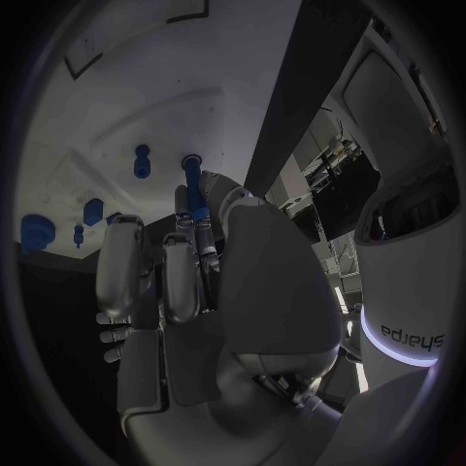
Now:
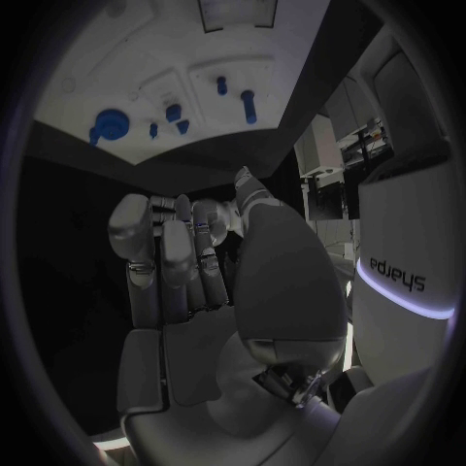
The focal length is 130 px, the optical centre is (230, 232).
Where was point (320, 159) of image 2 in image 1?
[288, 193]
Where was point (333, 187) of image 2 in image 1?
[304, 213]
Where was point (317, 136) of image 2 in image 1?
[282, 170]
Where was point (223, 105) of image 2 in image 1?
[158, 183]
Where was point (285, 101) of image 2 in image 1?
[249, 154]
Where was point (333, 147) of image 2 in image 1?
[298, 175]
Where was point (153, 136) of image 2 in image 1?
[79, 243]
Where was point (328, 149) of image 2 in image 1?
[294, 179]
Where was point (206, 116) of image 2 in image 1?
[141, 201]
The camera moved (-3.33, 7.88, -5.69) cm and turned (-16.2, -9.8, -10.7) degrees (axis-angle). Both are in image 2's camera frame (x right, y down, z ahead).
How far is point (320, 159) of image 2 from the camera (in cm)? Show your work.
Match in image 1: (288, 193)
Lens distortion: too large to triangulate
Depth by eye ≈ 108.1 cm
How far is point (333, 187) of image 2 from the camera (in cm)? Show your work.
Match in image 1: (304, 213)
Lens distortion: too large to triangulate
Depth by eye ≈ 123.5 cm
